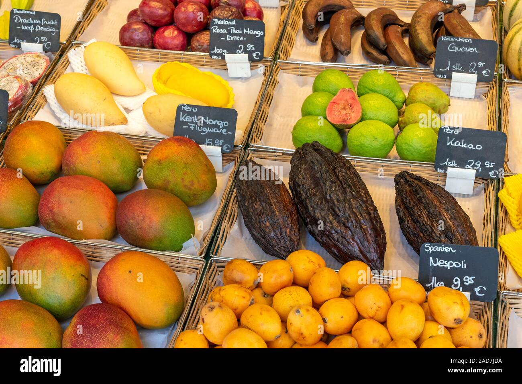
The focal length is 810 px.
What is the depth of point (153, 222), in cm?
111.3
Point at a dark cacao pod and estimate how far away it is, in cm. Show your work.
Pixel: (337, 206)
Edges: (299, 147), (377, 269)
Span in the image = sqrt((377 - 299)^2 + (269 - 147)^2) = 145 px
Physical span: about 20.3 cm
Distance from the camera = focal length * physical span / span in the image = 810 * 20.3 / 145 = 113.4 cm
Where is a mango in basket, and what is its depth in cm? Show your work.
Pixel: (142, 288)
Edges: (103, 265), (180, 313)
Span in the image = sqrt((180 - 103)^2 + (313 - 265)^2) = 91 px
Physical span: about 11.6 cm
Distance from the camera = focal length * physical span / span in the image = 810 * 11.6 / 91 = 103.3 cm
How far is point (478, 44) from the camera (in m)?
1.366
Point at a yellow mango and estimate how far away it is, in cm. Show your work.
Pixel: (88, 100)
Edges: (56, 80), (124, 124)
Span in the image = sqrt((124 - 56)^2 + (124 - 80)^2) = 81 px
Physical span: about 13.6 cm
Distance from the camera = focal length * physical span / span in the image = 810 * 13.6 / 81 = 136.0 cm
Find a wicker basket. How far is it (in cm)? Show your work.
Pixel: (381, 280)
Edges: (200, 286), (492, 313)
Span in the image = sqrt((492 - 200)^2 + (313 - 286)^2) = 293 px
Physical span: about 38.7 cm
Distance from the camera = focal length * physical span / span in the image = 810 * 38.7 / 293 = 107.0 cm
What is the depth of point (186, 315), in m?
1.061
